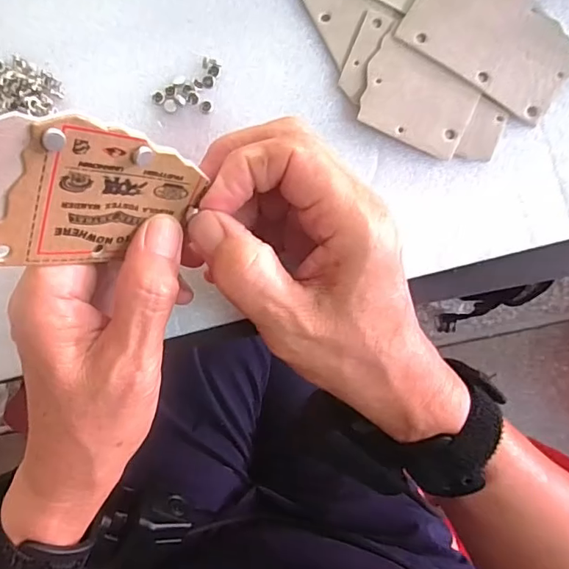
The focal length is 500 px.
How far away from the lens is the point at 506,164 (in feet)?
0.897

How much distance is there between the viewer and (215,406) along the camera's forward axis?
0.407 metres

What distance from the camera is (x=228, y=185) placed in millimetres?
190

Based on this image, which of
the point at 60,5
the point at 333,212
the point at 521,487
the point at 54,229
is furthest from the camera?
the point at 60,5

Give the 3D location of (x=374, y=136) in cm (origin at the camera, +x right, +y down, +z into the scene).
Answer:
(4.3, -7.5, 26.8)

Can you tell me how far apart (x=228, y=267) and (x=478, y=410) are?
0.128 metres

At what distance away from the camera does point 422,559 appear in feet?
1.304

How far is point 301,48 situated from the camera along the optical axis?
0.271 meters

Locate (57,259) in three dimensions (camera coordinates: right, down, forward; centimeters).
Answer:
(-8.4, -0.9, 17.3)

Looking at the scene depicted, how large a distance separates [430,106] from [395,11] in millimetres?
53

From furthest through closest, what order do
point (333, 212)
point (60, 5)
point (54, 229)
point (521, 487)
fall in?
point (60, 5), point (521, 487), point (333, 212), point (54, 229)

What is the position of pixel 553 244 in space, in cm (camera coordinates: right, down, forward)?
(13.1, -1.9, 27.7)

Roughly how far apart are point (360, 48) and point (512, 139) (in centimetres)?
8.9

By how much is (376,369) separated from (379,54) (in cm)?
16.2

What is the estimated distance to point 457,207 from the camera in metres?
0.271

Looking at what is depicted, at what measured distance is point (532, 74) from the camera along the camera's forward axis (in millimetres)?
277

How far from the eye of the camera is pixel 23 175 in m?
0.147

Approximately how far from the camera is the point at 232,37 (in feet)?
0.881

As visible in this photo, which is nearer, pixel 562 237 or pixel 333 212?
pixel 333 212

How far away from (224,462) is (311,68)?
302mm

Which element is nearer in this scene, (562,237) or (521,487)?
(521,487)

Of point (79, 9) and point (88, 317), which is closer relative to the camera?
point (88, 317)

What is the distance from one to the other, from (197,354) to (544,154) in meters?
0.265
